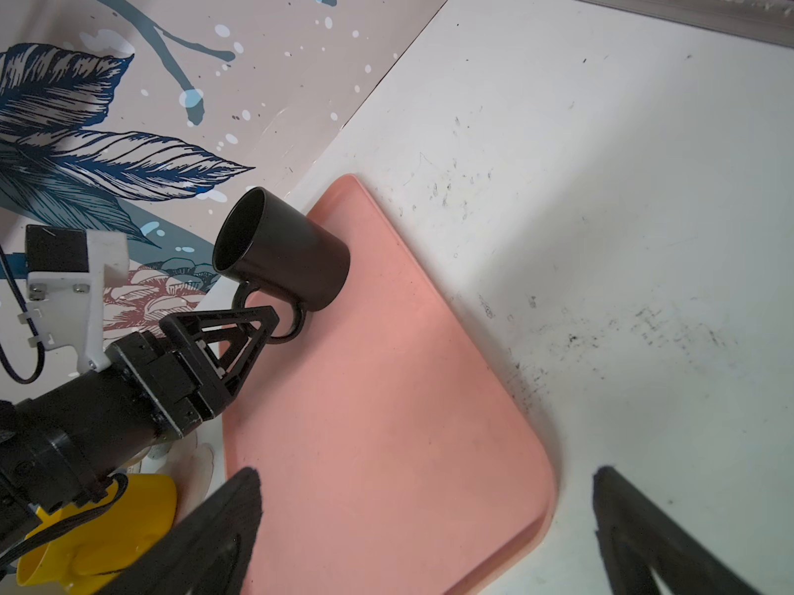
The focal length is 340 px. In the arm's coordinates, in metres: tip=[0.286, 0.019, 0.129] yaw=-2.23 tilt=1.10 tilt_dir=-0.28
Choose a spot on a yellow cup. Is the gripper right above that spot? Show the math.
Yellow cup: at (82, 561)
Where the gripper would land: (549, 484)
Offset right in the picture ≈ -0.394 m
Offset up in the picture ≈ -0.050 m
Picture right, in the arm's axes = (cos(yaw), sin(yaw)) = (cos(-2.23), sin(-2.23)) = (-0.612, -0.790)
Picture up, in the arm's axes = (-sin(yaw), cos(yaw)) = (0.790, -0.612)
Move = offset right * picture right + offset up * picture up = -0.394 * (-0.612, -0.790) + (-0.050) * (0.790, -0.612) = (0.202, 0.342) m
New position = tip + move = (0.286, 0.019) + (0.202, 0.342) = (0.488, 0.361) m
Length of the move = sqrt(0.202^2 + 0.342^2) = 0.397 m
Lined up (within 0.02 m)? 0.397 >= 0.02, so no
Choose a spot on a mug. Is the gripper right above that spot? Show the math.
Mug: at (284, 259)
Where the gripper would land: (549, 484)
Offset right in the picture ≈ -0.175 m
Offset up in the picture ≈ 0.163 m
Picture right, in the arm's axes = (cos(yaw), sin(yaw)) = (cos(-2.23), sin(-2.23)) = (-0.612, -0.790)
Picture up, in the arm's axes = (-sin(yaw), cos(yaw)) = (0.790, -0.612)
Move = offset right * picture right + offset up * picture up = -0.175 * (-0.612, -0.790) + 0.163 * (0.790, -0.612) = (0.236, 0.038) m
New position = tip + move = (0.286, 0.019) + (0.236, 0.038) = (0.522, 0.057) m
Length of the move = sqrt(0.236^2 + 0.038^2) = 0.239 m
Lined up (within 0.02 m)? 0.239 >= 0.02, so no
